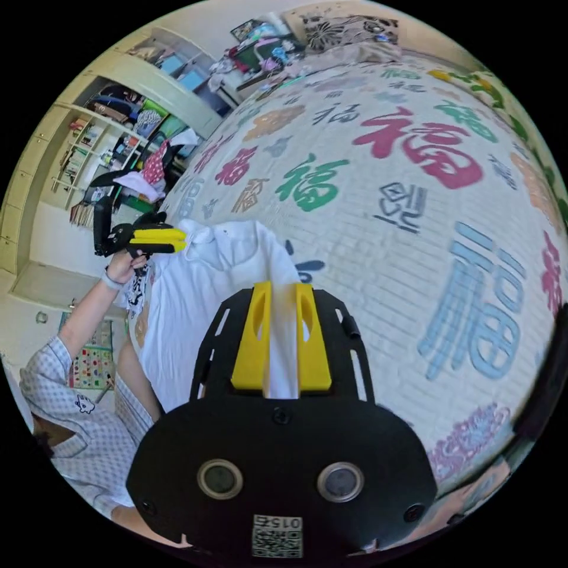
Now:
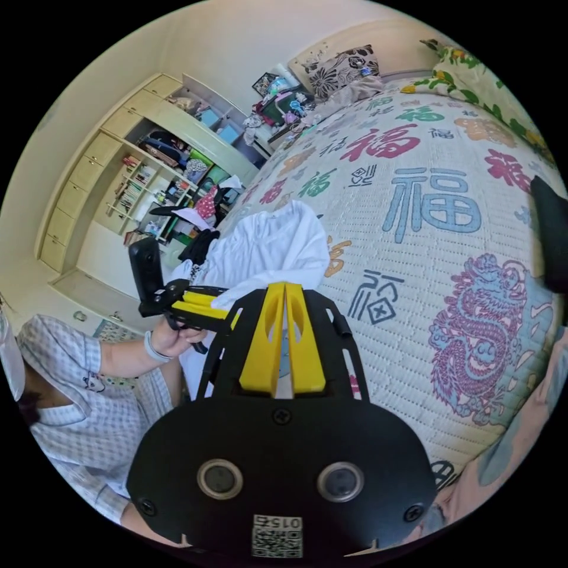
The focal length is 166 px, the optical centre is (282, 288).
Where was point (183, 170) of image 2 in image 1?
[133, 124]
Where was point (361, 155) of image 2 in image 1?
[392, 151]
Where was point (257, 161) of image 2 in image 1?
[220, 109]
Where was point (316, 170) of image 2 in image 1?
[309, 149]
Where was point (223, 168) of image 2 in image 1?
[179, 118]
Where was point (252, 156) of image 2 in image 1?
[216, 103]
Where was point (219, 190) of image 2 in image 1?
[170, 148]
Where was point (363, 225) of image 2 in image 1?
[390, 324]
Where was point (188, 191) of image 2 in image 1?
[137, 148]
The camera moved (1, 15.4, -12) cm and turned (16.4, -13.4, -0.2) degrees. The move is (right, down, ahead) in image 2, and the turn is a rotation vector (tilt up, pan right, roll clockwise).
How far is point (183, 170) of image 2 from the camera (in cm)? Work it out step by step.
Same point in image 1: (133, 124)
Lens distortion: too large to triangulate
Estimated depth: about 171.6 cm
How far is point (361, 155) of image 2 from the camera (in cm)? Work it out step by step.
Same point in image 1: (392, 151)
Lens distortion: too large to triangulate
Estimated depth: about 27.4 cm
